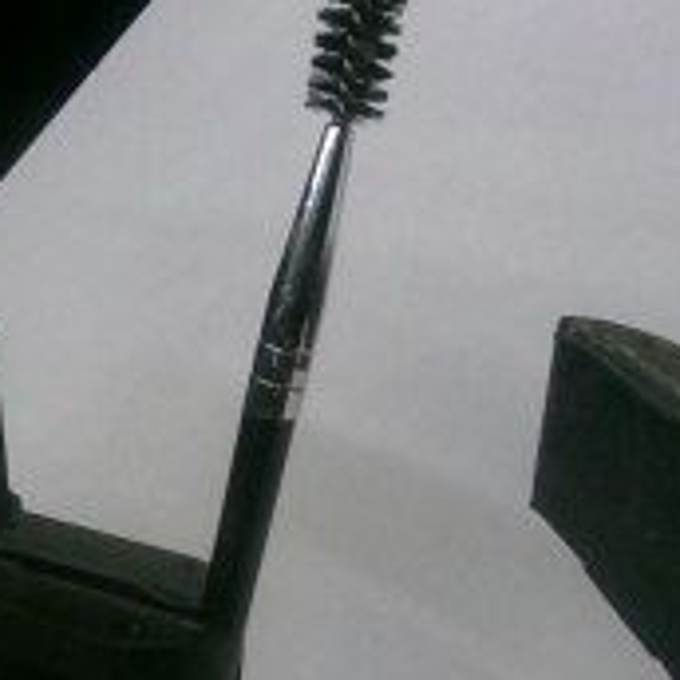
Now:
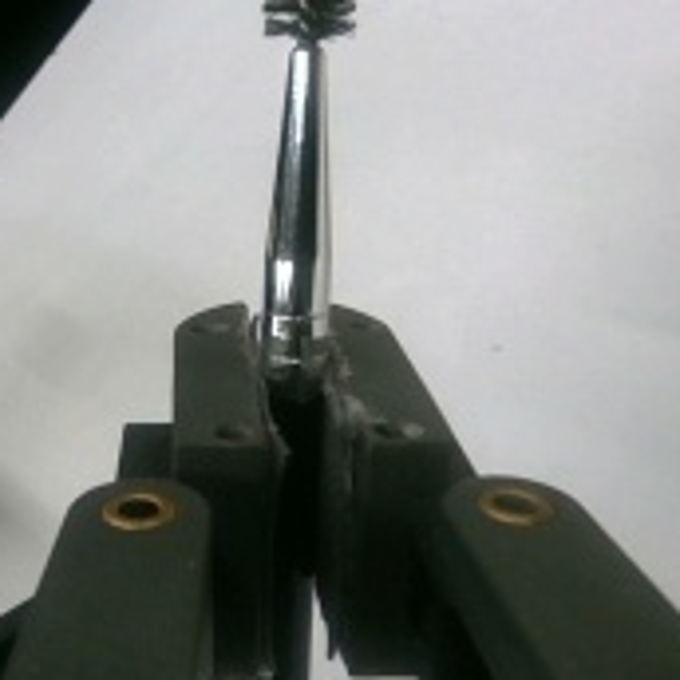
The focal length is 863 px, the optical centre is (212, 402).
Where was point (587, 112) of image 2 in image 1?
out of view
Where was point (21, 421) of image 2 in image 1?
[83, 446]
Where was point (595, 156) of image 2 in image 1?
out of view
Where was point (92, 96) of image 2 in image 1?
[144, 111]
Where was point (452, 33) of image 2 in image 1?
[564, 47]
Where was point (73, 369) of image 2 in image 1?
[142, 391]
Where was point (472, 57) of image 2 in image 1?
[591, 71]
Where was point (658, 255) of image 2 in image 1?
out of view
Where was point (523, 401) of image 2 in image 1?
out of view
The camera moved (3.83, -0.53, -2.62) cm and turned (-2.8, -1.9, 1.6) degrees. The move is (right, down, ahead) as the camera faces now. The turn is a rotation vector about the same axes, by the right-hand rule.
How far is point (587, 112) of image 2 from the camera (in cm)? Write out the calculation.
Same point in image 1: out of view, so can't triangulate
Depth by eye ≈ 24.3 cm
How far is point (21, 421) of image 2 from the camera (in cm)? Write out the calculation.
Same point in image 1: (83, 446)
Lens distortion: small
With the camera's turn undone = (83, 446) rotated by (2.8, 1.9, -1.6) degrees = (113, 407)
Shift in x = 113 − 21 = 92 px
Pixels from centre = 113 − 212 = -99 px
Depth = (focal length × move right − pixels from centre × move ahead) / shift = (863 × 3.83 − (-99) × (-2.62)) / 92 = (3305.29 − 259.38) / 92 = 3045.91 / 92 = 33.1 cm
